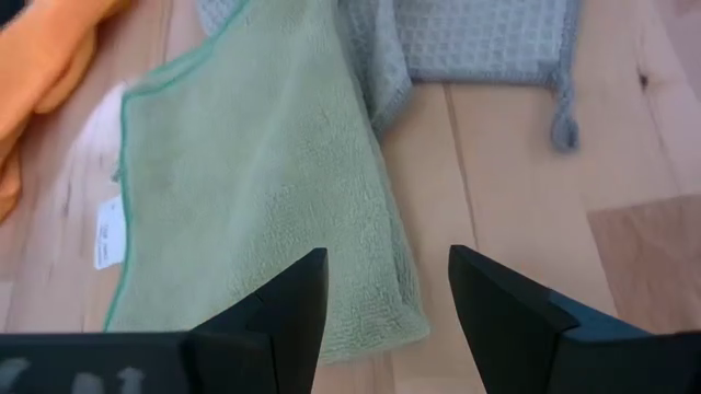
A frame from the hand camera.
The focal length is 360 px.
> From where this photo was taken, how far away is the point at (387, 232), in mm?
That's 150 mm.
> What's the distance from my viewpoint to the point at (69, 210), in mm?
The depth is 277 mm.
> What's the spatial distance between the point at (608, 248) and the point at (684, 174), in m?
Somewhere around 0.038 m.
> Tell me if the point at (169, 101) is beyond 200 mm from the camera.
Yes.
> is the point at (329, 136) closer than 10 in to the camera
Yes.
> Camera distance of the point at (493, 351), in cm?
Approximately 7.9 cm.
